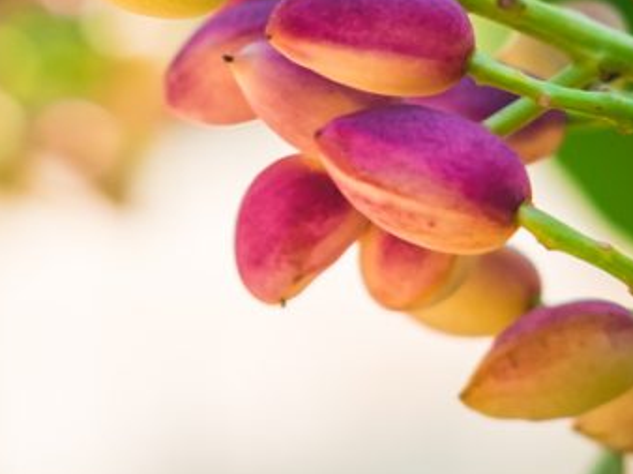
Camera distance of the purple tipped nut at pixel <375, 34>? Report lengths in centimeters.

Approximately 27.2cm

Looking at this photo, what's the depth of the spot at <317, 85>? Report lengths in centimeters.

Approximately 28.1cm

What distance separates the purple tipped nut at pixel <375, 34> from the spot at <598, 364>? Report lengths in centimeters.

Approximately 4.5cm

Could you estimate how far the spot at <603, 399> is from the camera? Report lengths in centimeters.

Approximately 29.0cm

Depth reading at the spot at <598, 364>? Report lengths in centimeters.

Approximately 28.8cm

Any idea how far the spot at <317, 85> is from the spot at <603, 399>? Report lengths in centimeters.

Approximately 4.5cm

